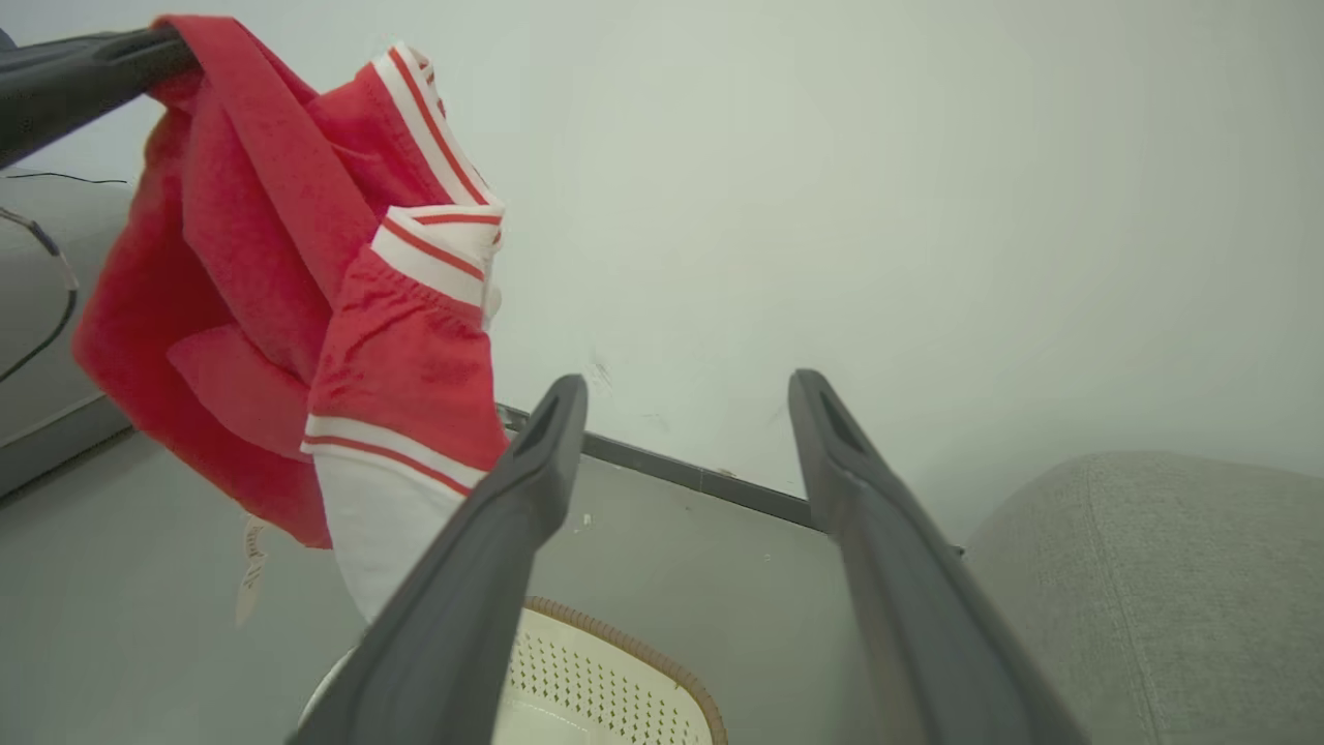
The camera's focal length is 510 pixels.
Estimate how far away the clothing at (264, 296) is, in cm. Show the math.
True size ≈ 13.7 cm
Edge pixels: (111, 254), (490, 359)
Apparent size = √((490 − 111)² + (359 − 254)²) = 393 px
Depth = focal length × true size ÷ apparent size = 510 × 13.7 ÷ 393 = 17.8 cm
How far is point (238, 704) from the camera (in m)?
0.497
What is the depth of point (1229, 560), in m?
0.243
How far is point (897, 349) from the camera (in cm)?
49.7
